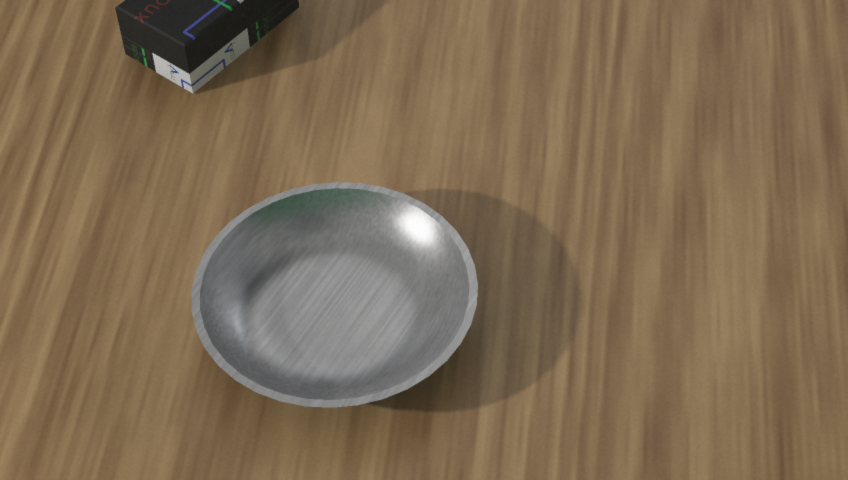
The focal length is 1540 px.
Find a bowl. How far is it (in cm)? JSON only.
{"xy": [334, 294], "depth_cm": 55.4}
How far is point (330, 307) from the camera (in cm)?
55.0
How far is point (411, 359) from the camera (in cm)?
53.2
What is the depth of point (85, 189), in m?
0.594
